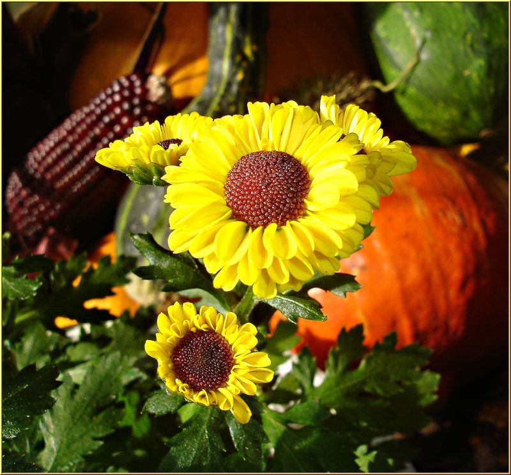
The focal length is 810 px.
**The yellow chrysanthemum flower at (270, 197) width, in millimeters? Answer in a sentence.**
The estimated width of the yellow chrysanthemum flower at (270, 197) is 56 mm.

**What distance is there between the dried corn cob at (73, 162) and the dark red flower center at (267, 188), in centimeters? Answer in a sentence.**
Measured in 3D, the distance from the dried corn cob at (73, 162) to the dark red flower center at (267, 188) is 28.3 cm.

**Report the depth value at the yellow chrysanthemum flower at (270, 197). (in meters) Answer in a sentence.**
The yellow chrysanthemum flower at (270, 197) sits 0.230 m from the camera.

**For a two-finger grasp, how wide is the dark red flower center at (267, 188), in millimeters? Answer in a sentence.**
In reality, the dark red flower center at (267, 188) is 25 mm wide.

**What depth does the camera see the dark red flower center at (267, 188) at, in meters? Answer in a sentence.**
The estimated depth of the dark red flower center at (267, 188) from the camera is 0.230 m.

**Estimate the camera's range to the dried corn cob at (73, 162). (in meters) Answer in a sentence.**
Seen from the camera, the dried corn cob at (73, 162) lies at a depth of 0.488 m.

